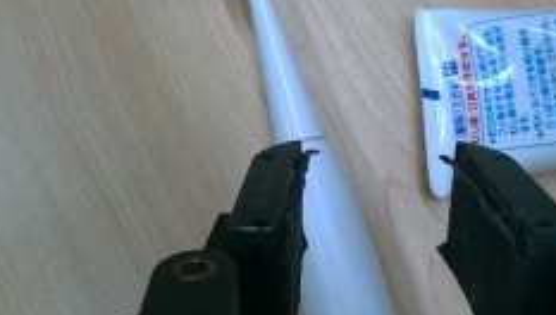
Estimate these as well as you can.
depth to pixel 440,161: 15.6cm
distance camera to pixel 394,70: 17.1cm
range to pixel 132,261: 17.0cm
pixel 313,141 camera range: 15.3cm
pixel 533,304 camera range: 7.0cm
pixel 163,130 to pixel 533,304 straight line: 13.3cm
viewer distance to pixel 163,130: 17.7cm
